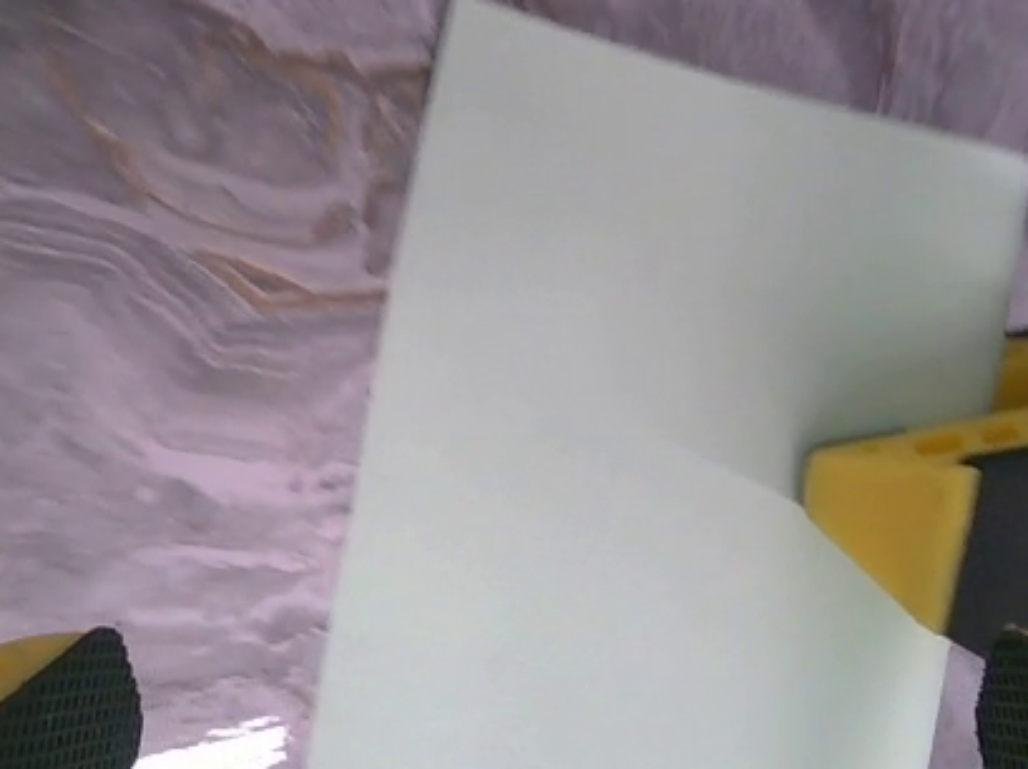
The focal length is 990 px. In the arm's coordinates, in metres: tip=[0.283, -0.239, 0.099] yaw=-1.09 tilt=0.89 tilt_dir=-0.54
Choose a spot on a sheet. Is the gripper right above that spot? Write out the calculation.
Sheet: at (659, 340)
Spot straight below the gripper: (143, 528)
Error right in the image ≈ 0.105 m
Error up in the image ≈ 0.026 m
Image right, in the arm's axes = (cos(yaw), sin(yaw)) = (cos(-1.09), sin(-1.09)) = (0.462, -0.887)
Image up, in the arm's axes = (-sin(yaw), cos(yaw)) = (0.887, 0.462)
Move = error right * image right + error up * image up = 0.105 * (0.462, -0.887) + 0.026 * (0.887, 0.462) = (0.072, -0.081) m
Target = tip + move = (0.283, -0.239) + (0.072, -0.081) = (0.355, -0.320) m
Length of the move = sqrt(0.072^2 + (-0.081)^2) = 0.108 m
Lined up (within 0.02 m)? 0.108 >= 0.02, so no
